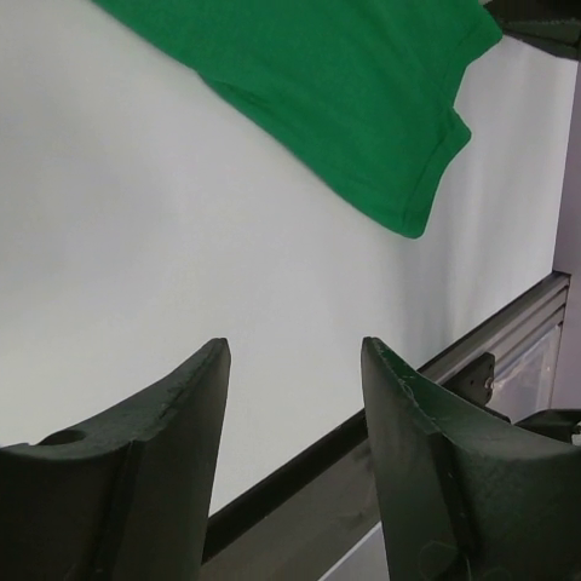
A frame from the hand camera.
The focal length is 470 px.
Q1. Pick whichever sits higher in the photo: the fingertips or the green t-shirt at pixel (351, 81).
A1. the green t-shirt at pixel (351, 81)

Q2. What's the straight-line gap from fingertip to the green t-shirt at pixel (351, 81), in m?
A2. 0.218 meters

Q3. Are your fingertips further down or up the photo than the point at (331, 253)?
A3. down

